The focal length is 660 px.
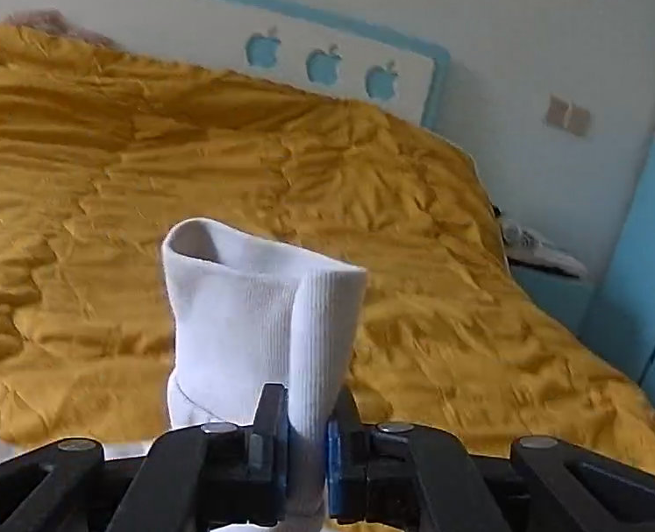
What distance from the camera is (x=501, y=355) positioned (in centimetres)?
80.4

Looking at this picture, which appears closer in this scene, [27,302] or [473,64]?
[27,302]

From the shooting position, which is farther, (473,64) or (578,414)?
(473,64)

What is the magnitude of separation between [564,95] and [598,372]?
1.395 metres

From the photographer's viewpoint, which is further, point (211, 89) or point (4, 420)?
point (211, 89)

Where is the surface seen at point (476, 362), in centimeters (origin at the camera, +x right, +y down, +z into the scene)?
(17.5, 11.4, 75.4)

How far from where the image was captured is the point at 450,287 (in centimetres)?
100.9

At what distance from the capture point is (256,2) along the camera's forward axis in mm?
1685

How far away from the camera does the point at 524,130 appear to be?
6.521ft

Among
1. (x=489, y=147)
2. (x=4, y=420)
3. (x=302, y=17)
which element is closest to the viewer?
(x=4, y=420)

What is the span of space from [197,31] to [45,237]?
109.9 cm

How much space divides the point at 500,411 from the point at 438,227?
774 mm

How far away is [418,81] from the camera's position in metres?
1.823

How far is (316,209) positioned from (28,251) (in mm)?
688

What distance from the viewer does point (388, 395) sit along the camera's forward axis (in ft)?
2.035

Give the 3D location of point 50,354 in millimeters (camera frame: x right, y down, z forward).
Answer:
(-228, 74, 505)

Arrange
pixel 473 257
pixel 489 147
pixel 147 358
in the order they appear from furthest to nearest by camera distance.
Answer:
pixel 489 147
pixel 473 257
pixel 147 358

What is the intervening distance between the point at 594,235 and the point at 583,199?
144 millimetres

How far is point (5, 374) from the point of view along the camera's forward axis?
1.489 feet

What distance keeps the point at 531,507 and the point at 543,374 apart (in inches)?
29.08

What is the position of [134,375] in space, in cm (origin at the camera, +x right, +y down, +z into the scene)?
(-15.4, 8.8, 50.5)

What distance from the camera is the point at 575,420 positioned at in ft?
2.189

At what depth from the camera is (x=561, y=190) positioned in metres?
2.081
